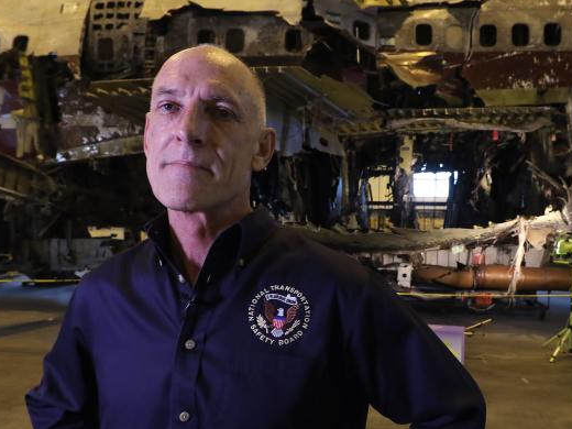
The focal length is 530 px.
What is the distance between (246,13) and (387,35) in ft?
7.67

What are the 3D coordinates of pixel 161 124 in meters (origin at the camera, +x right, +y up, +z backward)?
(-0.29, 0.21, -1.32)

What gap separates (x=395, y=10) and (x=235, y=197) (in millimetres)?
7893

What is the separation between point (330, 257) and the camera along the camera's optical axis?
130cm

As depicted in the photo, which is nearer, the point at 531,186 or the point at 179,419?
the point at 179,419

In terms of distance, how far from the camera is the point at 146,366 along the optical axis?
49.8 inches

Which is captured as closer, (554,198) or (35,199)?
(554,198)

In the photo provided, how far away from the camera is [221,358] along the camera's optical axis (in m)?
1.19

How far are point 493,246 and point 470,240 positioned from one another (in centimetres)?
43

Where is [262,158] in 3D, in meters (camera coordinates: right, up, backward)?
(-0.06, 0.15, -1.47)

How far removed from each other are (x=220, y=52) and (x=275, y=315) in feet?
2.19

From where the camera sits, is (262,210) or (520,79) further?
(520,79)

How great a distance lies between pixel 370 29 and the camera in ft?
27.5

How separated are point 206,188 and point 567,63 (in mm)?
8170

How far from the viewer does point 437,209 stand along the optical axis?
19408mm

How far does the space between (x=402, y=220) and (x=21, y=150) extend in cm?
699

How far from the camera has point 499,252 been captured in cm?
812

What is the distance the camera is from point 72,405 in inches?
59.8

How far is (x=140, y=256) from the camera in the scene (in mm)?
1483

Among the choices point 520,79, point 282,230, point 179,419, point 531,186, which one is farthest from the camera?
point 531,186

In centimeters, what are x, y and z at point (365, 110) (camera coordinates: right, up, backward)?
(135, 170, -875)

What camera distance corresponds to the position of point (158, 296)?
4.36 ft

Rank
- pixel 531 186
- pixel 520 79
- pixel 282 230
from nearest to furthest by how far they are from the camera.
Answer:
pixel 282 230, pixel 520 79, pixel 531 186
